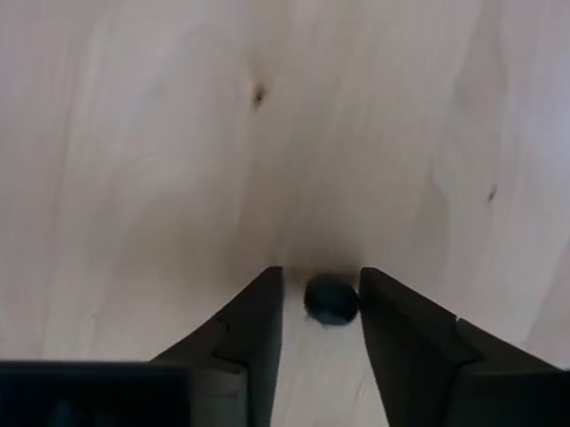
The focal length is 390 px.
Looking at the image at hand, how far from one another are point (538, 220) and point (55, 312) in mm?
128

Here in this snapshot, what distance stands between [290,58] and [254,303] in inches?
2.13

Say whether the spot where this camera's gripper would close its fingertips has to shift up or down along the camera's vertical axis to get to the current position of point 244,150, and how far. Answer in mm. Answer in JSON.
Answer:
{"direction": "up", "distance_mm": 35}

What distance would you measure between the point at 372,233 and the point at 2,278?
91mm

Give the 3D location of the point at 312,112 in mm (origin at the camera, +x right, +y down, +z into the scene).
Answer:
(6, -23, 90)

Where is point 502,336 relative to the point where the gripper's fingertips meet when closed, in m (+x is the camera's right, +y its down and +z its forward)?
(0.056, 0.015, 0.002)

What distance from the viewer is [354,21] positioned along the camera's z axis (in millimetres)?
86

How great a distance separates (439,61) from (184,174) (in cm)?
6.5

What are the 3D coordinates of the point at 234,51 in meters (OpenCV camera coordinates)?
(-0.011, -0.036, 0.084)

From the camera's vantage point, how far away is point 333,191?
0.311 ft

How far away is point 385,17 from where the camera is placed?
0.283 ft

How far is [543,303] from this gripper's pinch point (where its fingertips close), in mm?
67

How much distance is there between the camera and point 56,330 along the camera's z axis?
0.311 ft

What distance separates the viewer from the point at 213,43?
0.08 meters

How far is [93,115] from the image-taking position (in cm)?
8.4

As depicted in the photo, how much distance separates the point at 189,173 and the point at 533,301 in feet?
0.33

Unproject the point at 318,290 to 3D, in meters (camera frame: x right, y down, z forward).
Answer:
(0.008, 0.018, 0.092)

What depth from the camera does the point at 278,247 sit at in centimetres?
9.5

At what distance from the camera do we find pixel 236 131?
0.290 feet

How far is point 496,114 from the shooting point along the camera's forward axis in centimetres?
9.5

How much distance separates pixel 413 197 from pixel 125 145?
7.1 centimetres

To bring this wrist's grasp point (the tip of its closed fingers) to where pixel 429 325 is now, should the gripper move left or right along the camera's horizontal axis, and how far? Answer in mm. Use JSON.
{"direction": "right", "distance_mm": 19}
